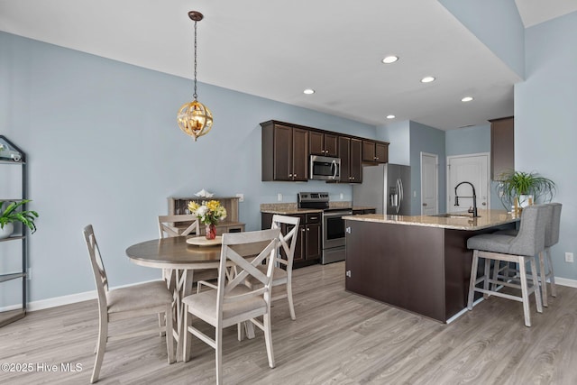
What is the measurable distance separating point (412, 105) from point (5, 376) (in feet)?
19.1

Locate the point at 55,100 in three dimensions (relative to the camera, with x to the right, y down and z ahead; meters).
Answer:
(-2.45, -0.97, 3.16)

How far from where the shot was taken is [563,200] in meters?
3.85

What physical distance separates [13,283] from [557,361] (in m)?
4.69

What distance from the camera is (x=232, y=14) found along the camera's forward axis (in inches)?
102

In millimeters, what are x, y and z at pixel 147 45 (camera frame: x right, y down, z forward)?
(-1479, -1541, 3152)

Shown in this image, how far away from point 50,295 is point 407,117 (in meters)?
6.25

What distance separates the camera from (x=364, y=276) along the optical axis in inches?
132

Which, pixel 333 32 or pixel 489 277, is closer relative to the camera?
pixel 333 32

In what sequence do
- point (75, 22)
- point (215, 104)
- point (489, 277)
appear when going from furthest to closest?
point (215, 104)
point (489, 277)
point (75, 22)

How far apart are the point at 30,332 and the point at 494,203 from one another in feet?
25.2

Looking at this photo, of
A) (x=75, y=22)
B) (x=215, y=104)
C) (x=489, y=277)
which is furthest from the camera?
(x=215, y=104)

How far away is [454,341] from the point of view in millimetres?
2402

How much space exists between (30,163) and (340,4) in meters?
3.33

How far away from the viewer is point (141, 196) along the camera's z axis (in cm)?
370

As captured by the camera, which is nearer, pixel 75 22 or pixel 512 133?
pixel 75 22

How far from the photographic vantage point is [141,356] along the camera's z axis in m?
2.21

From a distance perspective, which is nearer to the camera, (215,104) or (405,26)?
(405,26)

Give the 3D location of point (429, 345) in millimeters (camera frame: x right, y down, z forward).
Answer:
(1096, 1191, 2336)

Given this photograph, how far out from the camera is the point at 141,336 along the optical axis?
2.50m

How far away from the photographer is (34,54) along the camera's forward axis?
10.0 feet

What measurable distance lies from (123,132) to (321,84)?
2.64 m

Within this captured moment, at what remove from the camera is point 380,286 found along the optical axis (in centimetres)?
320
